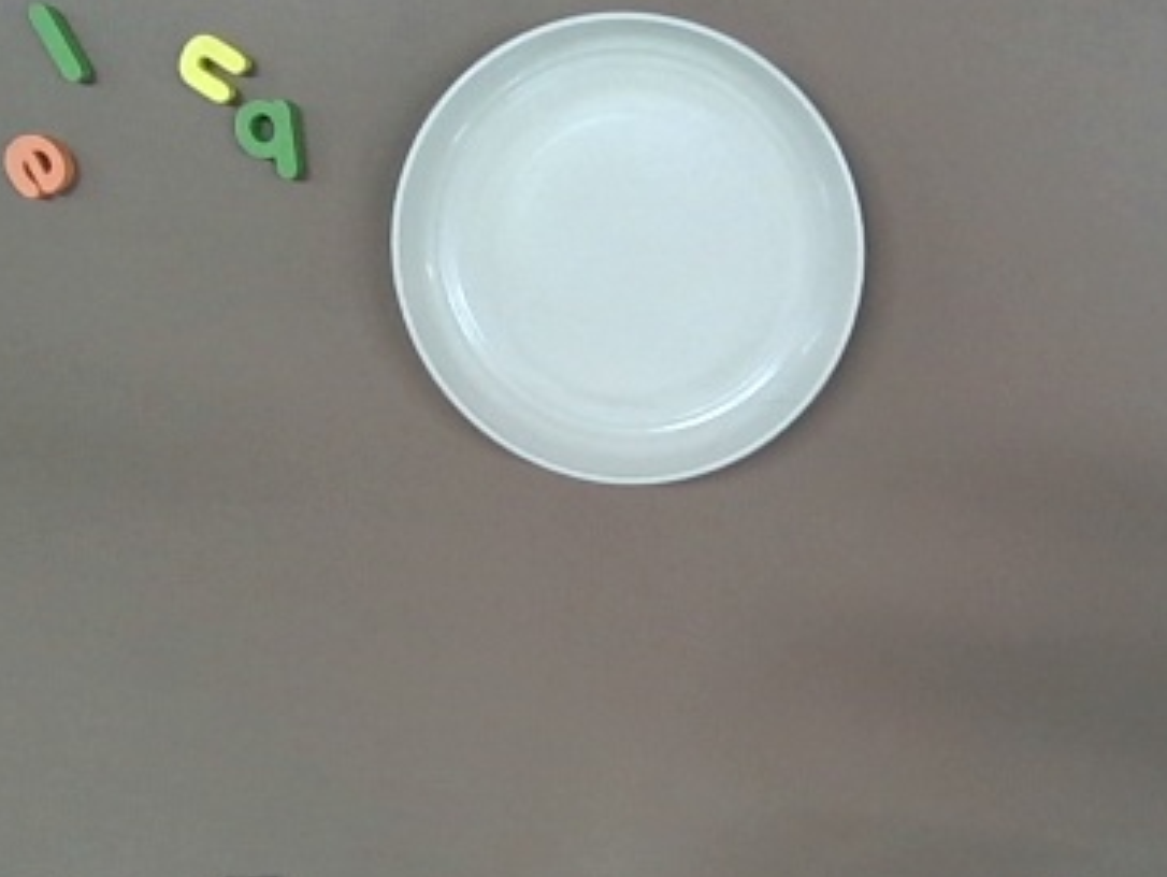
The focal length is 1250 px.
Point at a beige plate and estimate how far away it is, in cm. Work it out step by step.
Location: (630, 243)
Edges: (391, 249), (865, 249)
Size in the image = 865 - 391 = 474 px
Actual size ≈ 20.1 cm
Distance from the camera = focal length × actual size / size in the image = 1250 × 20.1 / 474 = 53.0 cm
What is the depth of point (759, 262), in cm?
54.8
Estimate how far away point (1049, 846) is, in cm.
64.1
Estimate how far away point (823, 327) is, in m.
0.546
